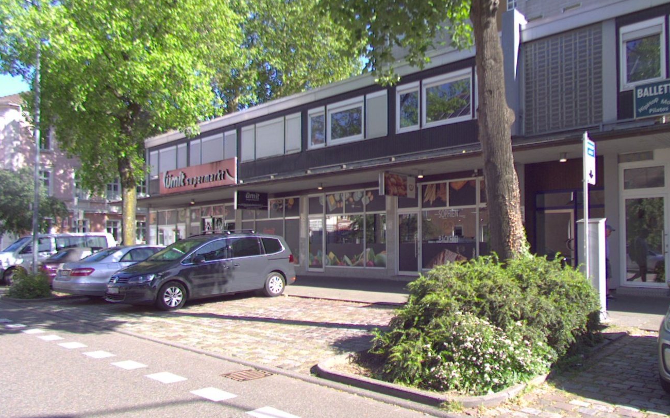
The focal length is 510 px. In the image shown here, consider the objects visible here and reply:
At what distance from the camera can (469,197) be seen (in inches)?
597

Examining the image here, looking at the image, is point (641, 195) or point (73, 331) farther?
point (641, 195)

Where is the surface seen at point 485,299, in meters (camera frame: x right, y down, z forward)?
(1.84, 1.07, 6.07)

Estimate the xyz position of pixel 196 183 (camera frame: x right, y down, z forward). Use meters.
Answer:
(-5.78, -1.03, 22.38)

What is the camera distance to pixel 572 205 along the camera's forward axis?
16333 mm

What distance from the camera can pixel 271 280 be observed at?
1398 centimetres

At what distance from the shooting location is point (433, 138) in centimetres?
1627

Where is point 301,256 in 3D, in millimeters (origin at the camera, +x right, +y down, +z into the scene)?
(-1280, 1853, 20560)

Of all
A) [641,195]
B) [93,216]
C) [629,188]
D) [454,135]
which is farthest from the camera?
[93,216]

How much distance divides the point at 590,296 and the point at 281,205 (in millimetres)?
16828

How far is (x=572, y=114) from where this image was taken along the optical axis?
13097 millimetres

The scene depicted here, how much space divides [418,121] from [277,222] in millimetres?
7932

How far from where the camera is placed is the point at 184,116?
16.1 metres

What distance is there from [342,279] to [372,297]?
19.7 feet

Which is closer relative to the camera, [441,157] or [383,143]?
[441,157]

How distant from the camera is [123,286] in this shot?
1171 centimetres

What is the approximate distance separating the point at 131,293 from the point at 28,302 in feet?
15.2

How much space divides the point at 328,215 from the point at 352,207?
1254 millimetres

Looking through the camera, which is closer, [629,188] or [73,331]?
[73,331]

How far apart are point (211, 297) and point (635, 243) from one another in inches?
433

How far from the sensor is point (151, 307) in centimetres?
1245

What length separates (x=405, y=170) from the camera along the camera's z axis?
15.0 meters

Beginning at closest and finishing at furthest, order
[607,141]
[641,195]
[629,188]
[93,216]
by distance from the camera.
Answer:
[607,141] < [641,195] < [629,188] < [93,216]
